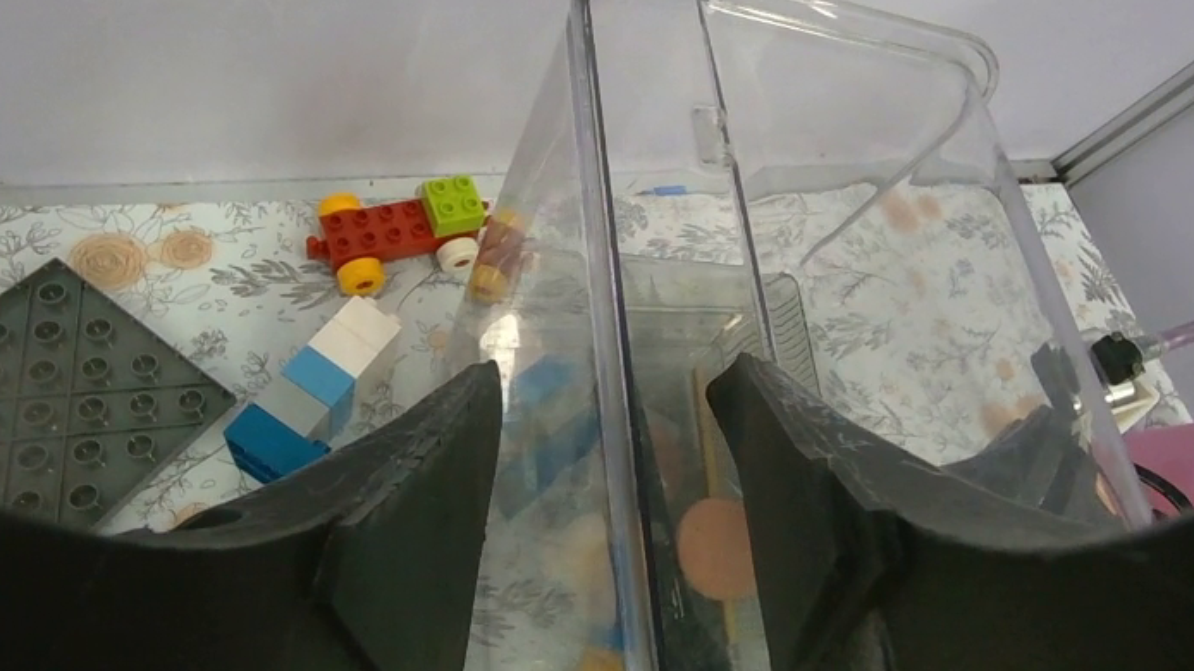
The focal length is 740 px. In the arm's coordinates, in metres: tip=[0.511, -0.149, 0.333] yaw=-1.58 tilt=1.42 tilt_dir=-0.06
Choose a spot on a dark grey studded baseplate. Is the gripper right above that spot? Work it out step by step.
Dark grey studded baseplate: pixel (54, 403)
Going straight down, the gripper lands at: (617, 376)
Gap right in the image ≈ -0.202 m
Gap up in the image ≈ 0.078 m (as if seen from straight overhead; perspective puts the point's pixel below the landing spot)
Image right, in the arm's axes = (cos(yaw), sin(yaw)) = (cos(-1.58), sin(-1.58)) = (-0.009, -1.000)
Image up, in the arm's axes = (-sin(yaw), cos(yaw)) = (1.000, -0.009)
Move = gap right × image right + gap up × image up = -0.202 × (-0.009, -1.000) + 0.078 × (1.000, -0.009) = (0.080, 0.201) m
Target = tip + move = (0.511, -0.149) + (0.080, 0.201) = (0.591, 0.052) m
Distance to move = √(0.080² + 0.201²) = 0.216 m
Lined up (within 0.02 m)? 0.216 ≥ 0.02, so no
